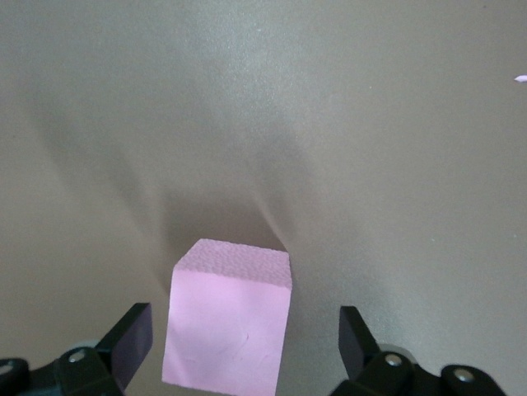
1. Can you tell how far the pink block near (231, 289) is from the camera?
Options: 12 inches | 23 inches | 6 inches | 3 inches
6 inches
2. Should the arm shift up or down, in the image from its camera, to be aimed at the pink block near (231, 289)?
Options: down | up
up
